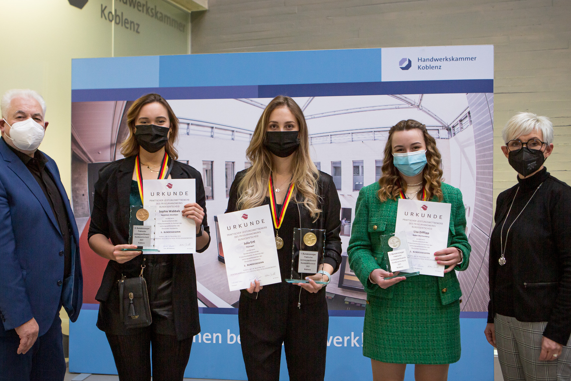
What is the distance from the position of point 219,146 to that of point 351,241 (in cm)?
188

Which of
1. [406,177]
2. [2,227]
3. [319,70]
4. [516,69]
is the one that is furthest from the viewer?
[516,69]

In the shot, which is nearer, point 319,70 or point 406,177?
point 406,177

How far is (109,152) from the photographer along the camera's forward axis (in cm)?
378

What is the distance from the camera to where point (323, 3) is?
5.92 meters

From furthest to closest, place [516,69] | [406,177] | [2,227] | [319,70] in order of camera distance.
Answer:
[516,69]
[319,70]
[406,177]
[2,227]

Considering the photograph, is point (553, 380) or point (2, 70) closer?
point (553, 380)

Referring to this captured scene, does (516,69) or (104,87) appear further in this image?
(516,69)

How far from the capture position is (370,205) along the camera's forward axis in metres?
2.15

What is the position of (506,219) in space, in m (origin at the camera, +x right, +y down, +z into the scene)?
(0.92, 0.12, 2.02)

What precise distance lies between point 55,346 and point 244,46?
4.89 metres

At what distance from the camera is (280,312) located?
1.90 metres

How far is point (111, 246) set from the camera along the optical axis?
1946 millimetres

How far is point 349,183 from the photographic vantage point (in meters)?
3.68

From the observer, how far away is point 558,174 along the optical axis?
523 centimetres

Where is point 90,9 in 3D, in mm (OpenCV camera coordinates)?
(-1993, -1850, 4915)

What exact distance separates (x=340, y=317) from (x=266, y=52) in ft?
6.88

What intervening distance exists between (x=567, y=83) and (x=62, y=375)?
17.7 ft

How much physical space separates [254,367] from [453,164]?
229 centimetres

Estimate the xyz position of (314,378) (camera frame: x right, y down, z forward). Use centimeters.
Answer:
(12, 76, 193)

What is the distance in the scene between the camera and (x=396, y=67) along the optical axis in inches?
141

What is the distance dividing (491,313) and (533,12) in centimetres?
437

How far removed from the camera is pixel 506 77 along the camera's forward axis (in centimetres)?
532
